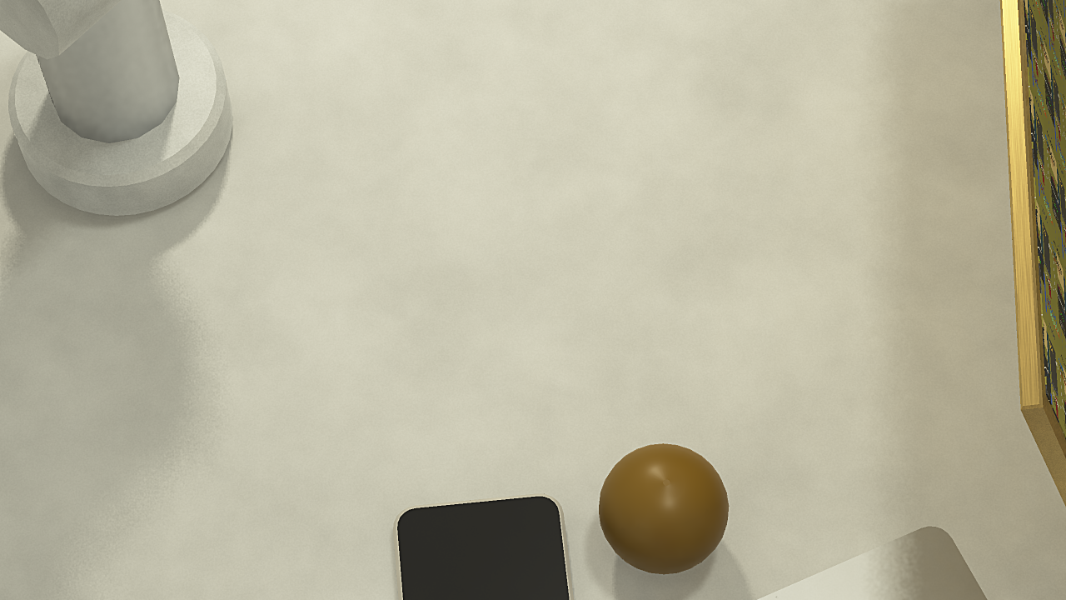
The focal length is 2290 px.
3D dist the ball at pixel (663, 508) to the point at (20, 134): 36.1 centimeters
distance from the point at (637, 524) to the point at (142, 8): 31.6 centimeters
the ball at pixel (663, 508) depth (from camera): 97.1 centimeters
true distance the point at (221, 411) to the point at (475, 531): 13.4 centimeters
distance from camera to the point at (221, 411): 105.4 centimeters
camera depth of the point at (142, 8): 101.6 centimeters
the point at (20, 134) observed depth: 108.7 centimeters
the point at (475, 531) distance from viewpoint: 101.6 centimeters
